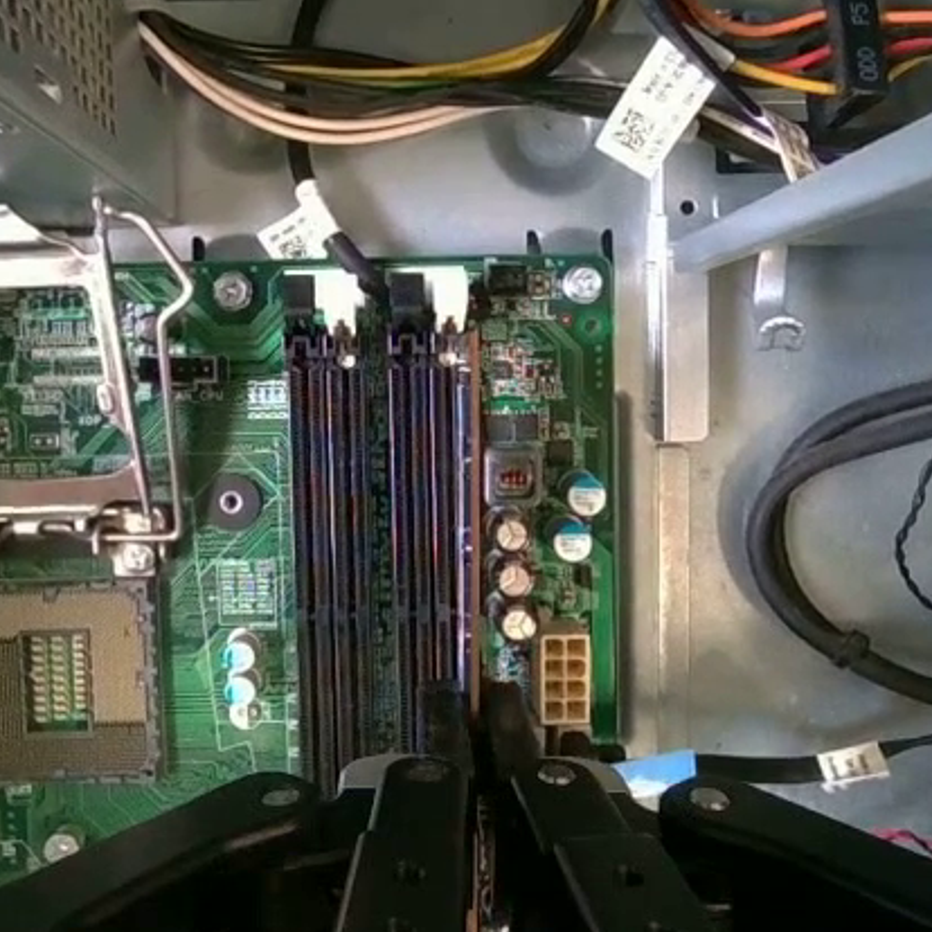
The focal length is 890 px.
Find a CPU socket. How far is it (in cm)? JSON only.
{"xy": [59, 676], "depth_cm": 18.5}
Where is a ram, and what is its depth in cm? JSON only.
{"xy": [476, 536], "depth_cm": 17.7}
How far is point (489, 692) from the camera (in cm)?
16.0
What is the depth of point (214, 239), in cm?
19.1
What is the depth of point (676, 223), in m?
0.189
